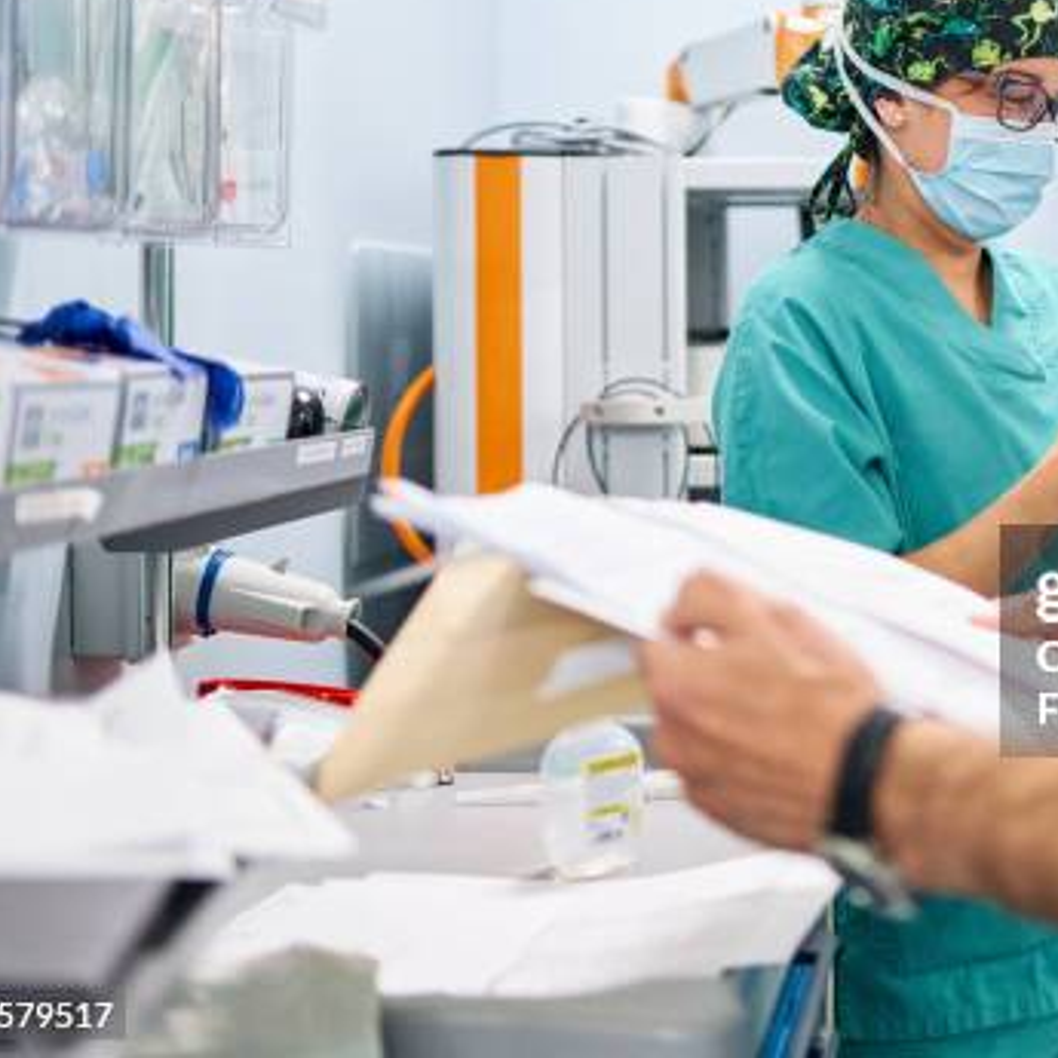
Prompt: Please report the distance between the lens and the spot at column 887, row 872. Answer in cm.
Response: ~152.9 centimeters.

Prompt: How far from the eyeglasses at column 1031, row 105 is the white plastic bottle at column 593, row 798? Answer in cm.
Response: ~69.9 centimeters.

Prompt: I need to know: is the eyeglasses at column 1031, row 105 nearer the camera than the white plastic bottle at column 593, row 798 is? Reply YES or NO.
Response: NO.

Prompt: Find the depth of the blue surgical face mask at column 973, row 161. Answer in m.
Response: ~2.310 meters.

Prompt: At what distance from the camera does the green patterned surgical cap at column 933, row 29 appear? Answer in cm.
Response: ~228.7 centimeters.

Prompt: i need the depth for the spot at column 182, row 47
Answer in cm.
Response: ~203.6 centimeters.

